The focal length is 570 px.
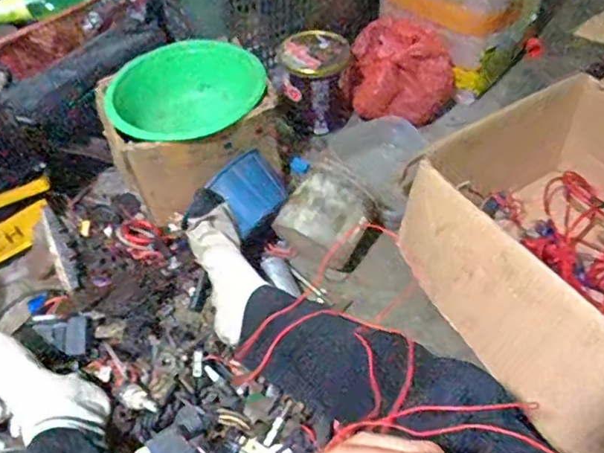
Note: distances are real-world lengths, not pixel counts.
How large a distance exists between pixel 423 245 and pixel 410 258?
4.2 cm

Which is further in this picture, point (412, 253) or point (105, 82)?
point (105, 82)

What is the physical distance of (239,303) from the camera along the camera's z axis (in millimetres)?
860

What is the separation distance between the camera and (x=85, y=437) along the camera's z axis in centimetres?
70.0

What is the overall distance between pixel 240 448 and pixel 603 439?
0.461 meters

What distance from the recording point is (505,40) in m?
1.174

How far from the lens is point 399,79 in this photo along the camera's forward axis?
48.57 inches

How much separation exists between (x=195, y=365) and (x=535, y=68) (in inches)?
35.28

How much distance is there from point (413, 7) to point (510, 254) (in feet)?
2.299

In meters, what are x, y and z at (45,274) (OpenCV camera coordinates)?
(-0.456, 0.087, 1.013)

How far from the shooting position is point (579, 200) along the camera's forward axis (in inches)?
39.90

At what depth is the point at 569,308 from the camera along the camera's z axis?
66.9 cm

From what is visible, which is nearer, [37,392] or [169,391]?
[37,392]

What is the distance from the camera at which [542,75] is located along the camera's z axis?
1199 mm

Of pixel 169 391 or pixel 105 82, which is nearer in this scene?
pixel 169 391

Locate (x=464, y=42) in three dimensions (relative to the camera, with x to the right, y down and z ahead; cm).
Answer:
(32.9, -36.9, 119.8)

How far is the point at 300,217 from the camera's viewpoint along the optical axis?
0.896 m

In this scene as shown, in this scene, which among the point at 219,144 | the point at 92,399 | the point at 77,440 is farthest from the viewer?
the point at 219,144

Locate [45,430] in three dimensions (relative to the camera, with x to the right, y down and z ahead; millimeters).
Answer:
(-316, 251, 685)

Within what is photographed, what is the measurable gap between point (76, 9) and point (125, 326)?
23.89 inches

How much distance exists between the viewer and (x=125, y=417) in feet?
2.521

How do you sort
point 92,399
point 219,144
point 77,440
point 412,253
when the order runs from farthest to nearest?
1. point 219,144
2. point 412,253
3. point 92,399
4. point 77,440

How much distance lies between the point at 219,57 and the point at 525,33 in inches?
23.71
